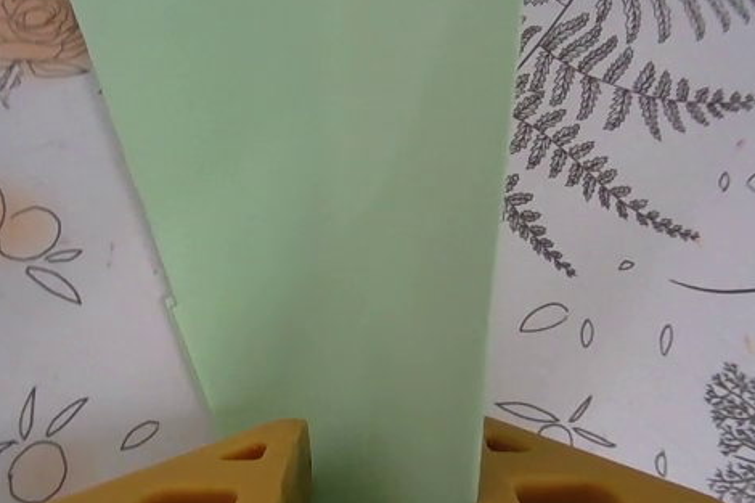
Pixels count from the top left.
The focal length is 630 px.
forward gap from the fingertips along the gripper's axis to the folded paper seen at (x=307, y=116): 3.6 cm
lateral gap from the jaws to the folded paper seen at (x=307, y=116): 1.2 cm to the left
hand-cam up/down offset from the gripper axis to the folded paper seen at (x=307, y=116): 4.0 cm up
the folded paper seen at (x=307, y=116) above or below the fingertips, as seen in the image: above
